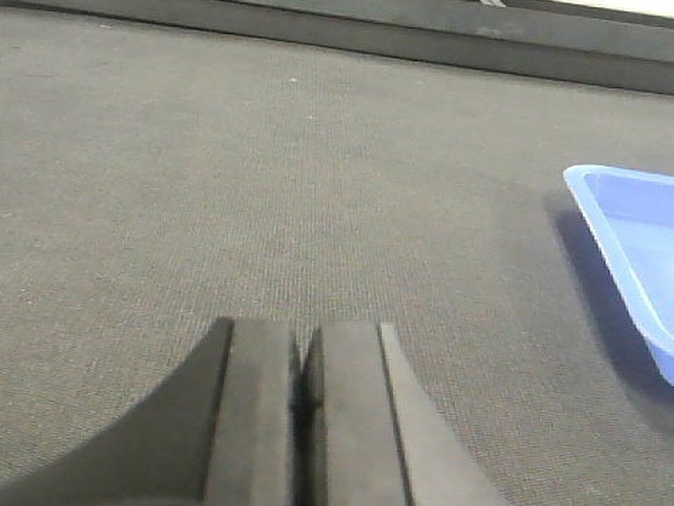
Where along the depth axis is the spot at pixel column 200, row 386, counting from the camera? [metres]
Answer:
about 0.091 metres
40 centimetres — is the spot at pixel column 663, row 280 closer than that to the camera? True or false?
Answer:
false
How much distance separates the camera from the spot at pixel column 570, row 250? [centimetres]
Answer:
about 50.2 centimetres
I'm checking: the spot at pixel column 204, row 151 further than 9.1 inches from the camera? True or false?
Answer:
true
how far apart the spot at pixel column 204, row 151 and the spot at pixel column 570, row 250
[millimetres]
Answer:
about 282 millimetres
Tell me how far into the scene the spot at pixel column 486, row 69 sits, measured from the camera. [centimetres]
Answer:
about 91.7 centimetres
